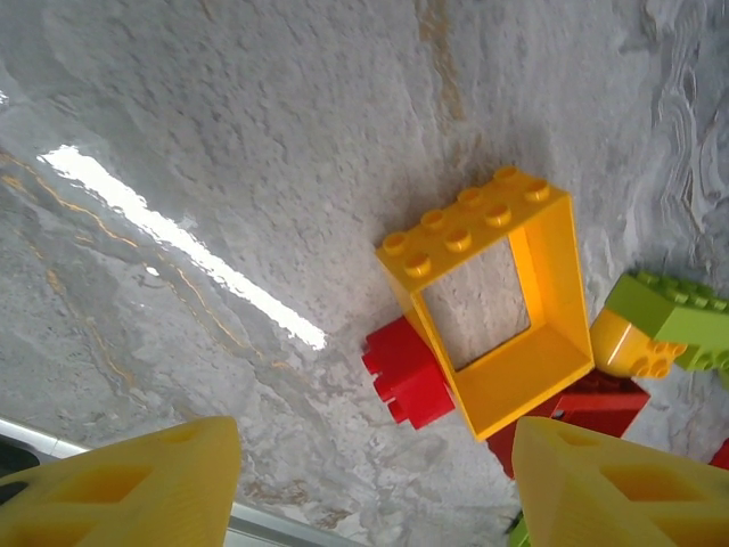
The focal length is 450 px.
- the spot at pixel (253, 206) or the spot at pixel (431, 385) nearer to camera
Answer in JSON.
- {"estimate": "spot at pixel (253, 206)"}
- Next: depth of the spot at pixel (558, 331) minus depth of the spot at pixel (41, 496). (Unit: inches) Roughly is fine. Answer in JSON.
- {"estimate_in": 6}
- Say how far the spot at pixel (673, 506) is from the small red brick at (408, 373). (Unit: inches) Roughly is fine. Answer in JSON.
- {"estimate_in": 5}
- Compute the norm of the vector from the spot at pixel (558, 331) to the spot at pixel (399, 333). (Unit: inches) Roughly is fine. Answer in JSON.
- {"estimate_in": 3}
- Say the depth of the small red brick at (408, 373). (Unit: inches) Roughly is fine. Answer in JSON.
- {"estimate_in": 7}
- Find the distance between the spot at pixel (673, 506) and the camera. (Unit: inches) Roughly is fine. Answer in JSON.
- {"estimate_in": 2}
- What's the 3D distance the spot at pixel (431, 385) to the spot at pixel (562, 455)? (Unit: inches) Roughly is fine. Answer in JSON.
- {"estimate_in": 4}
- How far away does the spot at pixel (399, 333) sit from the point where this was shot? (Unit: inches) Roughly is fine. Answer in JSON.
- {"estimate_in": 7}
